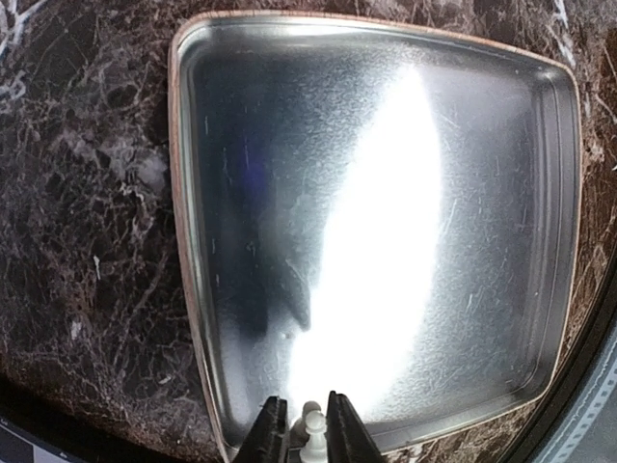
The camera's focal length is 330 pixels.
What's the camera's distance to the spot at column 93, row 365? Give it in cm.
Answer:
The spot at column 93, row 365 sits about 10.7 cm away.
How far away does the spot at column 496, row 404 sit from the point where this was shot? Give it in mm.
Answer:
141 mm from the camera.
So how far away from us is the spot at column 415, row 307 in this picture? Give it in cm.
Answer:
The spot at column 415, row 307 sits about 12.2 cm away.
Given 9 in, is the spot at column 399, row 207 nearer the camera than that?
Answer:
yep
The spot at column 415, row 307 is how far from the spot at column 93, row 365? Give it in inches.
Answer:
Roughly 5.1 in in a straight line.
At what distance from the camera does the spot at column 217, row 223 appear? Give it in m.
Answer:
It's about 0.104 m away.
